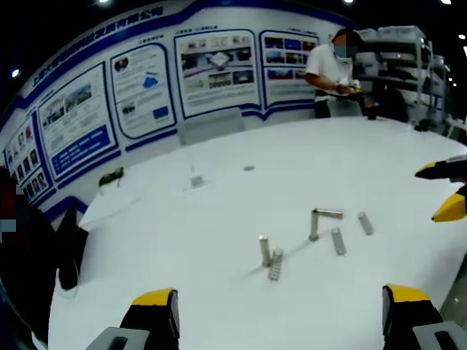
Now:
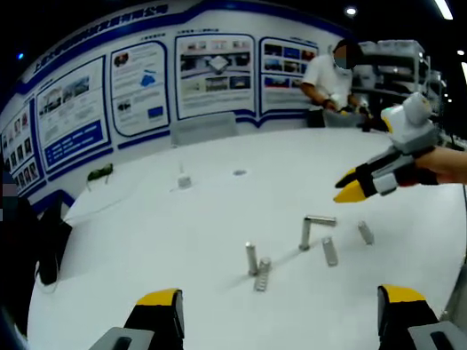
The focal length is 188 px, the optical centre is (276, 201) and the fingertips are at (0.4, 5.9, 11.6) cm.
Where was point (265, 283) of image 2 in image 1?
[278, 272]
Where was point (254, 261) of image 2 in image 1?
[267, 253]
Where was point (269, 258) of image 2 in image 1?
[281, 249]
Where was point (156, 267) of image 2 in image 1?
[172, 265]
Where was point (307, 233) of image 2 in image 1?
[316, 224]
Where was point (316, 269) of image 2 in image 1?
[326, 258]
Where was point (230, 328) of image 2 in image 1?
[246, 316]
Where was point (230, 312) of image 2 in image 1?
[245, 301]
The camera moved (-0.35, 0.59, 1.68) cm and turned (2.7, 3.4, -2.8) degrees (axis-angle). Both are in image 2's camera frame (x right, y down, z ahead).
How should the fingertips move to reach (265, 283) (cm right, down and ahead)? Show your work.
In image 1: (278, 272)
Lens distortion: small
Corrected for the turn = (278, 272) rotated by (-2.7, -3.4, 2.8) degrees = (263, 282)
Shift in x = 263 − 265 = -2 px, too small to triangulate
Estimated depth ≈ 24.1 cm
Right of the camera ≈ -1.5 cm
Down from the camera ≈ 11.1 cm
Offset = (right, down, depth) − fingertips = (-1.5, 11.1, 24.1) − (0.4, 5.9, 11.6) = (-1.9, 5.2, 12.5) cm
If I closed now, would that point be between the fingertips? no
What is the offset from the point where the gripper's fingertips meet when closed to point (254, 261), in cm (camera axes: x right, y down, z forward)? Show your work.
In image 1: (267, 253)
Lens distortion: small
Corrected for the turn = (267, 253) rotated by (-2.7, -3.4, 2.8) degrees = (253, 262)
Shift in x = 253 − 254 = -1 px, too small to triangulate
Estimated depth ≈ 23.5 cm
Right of the camera ≈ -2.9 cm
Down from the camera ≈ 7.8 cm
Offset = (right, down, depth) − fingertips = (-2.9, 7.8, 23.5) − (0.4, 5.9, 11.6) = (-3.3, 1.9, 11.9) cm
If I closed now, would that point be between the fingertips? no
